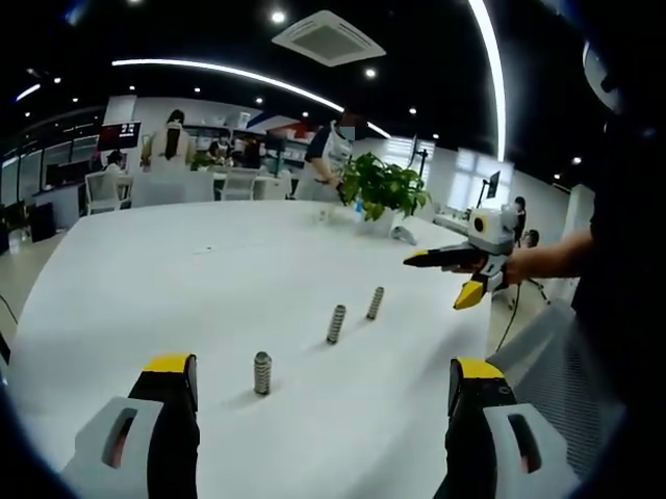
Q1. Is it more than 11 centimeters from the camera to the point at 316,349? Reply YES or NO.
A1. YES

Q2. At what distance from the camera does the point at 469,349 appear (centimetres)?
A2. Estimated at 29 centimeters.

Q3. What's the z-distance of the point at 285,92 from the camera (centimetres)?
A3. The point at 285,92 sits about 412 centimeters away.

